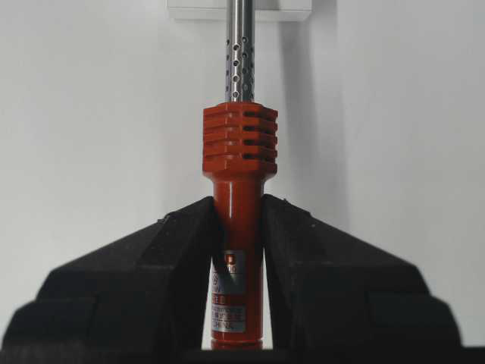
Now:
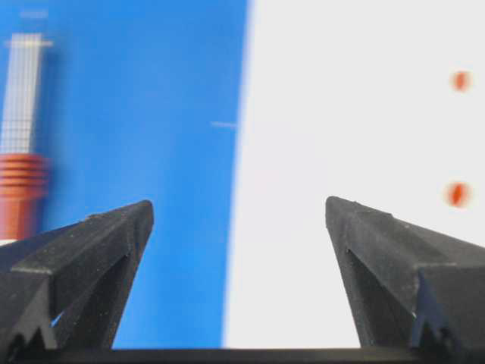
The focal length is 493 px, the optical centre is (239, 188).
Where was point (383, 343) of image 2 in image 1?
on the gripper
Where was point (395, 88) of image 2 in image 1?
out of view
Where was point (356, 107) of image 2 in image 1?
out of view
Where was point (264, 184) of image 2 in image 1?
out of view
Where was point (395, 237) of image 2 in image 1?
on the gripper
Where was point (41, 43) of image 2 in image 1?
out of view
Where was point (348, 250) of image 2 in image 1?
on the gripper
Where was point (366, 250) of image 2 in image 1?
on the gripper
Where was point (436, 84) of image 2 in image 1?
out of view
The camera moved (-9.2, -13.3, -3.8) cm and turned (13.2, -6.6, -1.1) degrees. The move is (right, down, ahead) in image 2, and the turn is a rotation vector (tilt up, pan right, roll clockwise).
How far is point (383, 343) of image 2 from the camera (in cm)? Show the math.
Same point in image 1: it moves with the camera, so can't triangulate
Estimated depth ≈ 12.0 cm
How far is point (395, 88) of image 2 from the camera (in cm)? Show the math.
Same point in image 1: out of view, so can't triangulate
Estimated depth ≈ 27.8 cm
